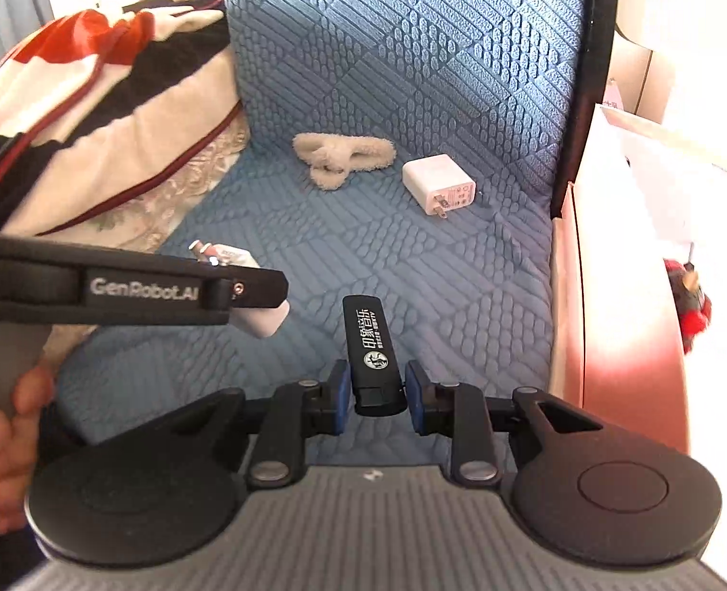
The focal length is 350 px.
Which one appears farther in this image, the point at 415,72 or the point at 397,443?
the point at 415,72

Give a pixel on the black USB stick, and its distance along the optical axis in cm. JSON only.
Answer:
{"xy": [372, 349], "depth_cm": 14.4}

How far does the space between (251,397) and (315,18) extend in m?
0.337

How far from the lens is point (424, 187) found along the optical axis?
293mm

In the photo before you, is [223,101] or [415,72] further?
[223,101]

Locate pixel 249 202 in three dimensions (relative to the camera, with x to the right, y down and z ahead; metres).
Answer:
(-0.117, -0.094, 0.341)

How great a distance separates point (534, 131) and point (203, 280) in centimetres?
30.0

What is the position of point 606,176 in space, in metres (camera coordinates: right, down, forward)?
(0.161, -0.077, 0.185)

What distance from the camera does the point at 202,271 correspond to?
0.304 feet

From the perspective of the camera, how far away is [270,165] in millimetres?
380

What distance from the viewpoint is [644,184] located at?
0.773 ft

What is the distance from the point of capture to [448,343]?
0.754ft

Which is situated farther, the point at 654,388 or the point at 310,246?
the point at 310,246

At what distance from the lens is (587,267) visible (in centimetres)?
20.8

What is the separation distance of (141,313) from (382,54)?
312 mm

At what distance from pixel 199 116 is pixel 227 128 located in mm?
49

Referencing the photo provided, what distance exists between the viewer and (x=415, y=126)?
32.4cm

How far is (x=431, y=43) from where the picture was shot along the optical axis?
25.3 cm
